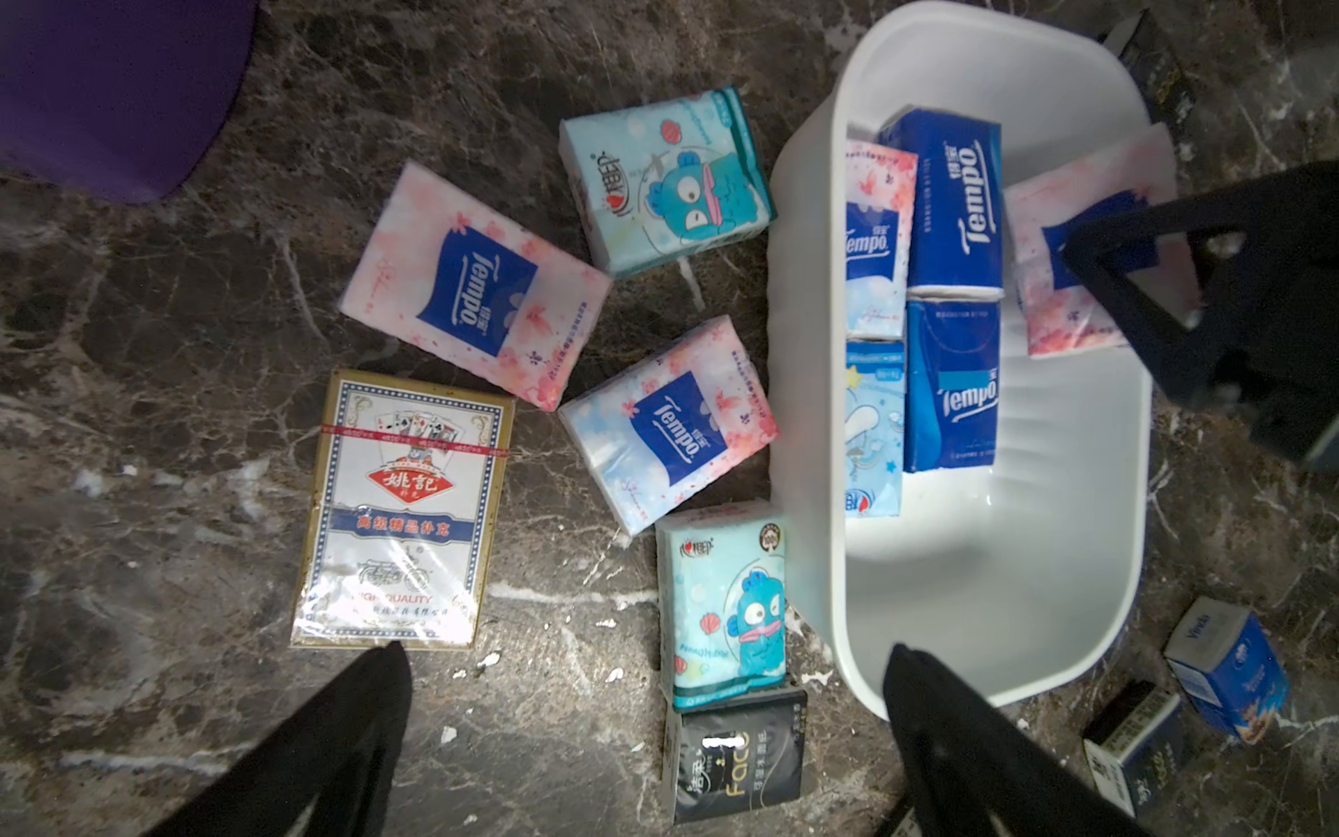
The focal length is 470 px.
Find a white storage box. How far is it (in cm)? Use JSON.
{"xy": [997, 579], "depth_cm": 24.1}
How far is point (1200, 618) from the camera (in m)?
0.323
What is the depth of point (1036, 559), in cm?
23.8
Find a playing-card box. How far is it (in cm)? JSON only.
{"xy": [411, 451], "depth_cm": 16.2}
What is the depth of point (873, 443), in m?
0.201
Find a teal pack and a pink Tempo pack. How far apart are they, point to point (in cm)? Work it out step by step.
Teal pack: pixel (671, 196), depth: about 17.3 cm
Pink Tempo pack: pixel (462, 283), depth: about 15.3 cm
Gap in the image plane: about 7.7 cm
Depth gap = 17.3 - 15.3 = 2.0 cm
Distance = sqrt(gap in the image plane^2 + depth gap^2) = sqrt(7.7^2 + 2.0^2) = 8.0 cm
